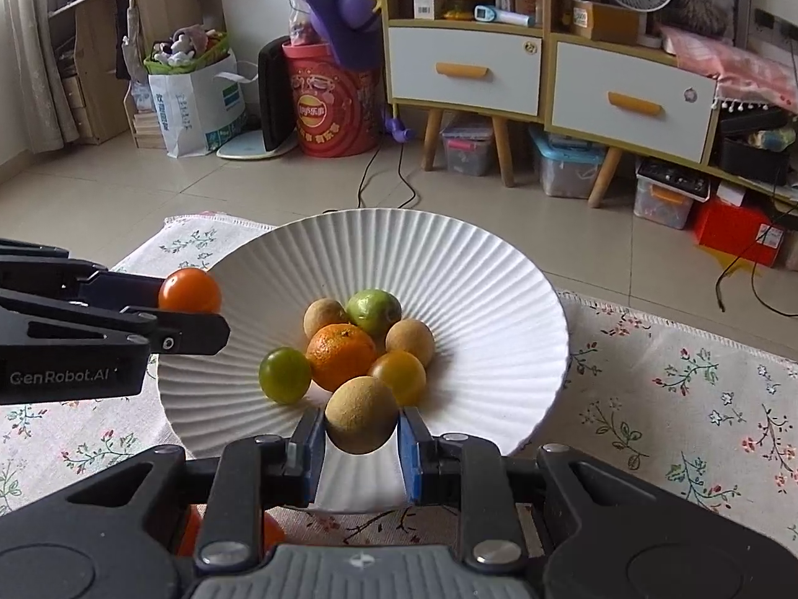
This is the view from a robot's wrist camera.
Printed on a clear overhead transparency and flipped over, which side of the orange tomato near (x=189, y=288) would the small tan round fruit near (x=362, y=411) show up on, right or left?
left
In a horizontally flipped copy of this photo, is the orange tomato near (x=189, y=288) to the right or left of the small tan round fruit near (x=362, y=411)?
right
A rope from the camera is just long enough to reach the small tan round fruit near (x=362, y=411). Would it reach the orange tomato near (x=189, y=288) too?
no
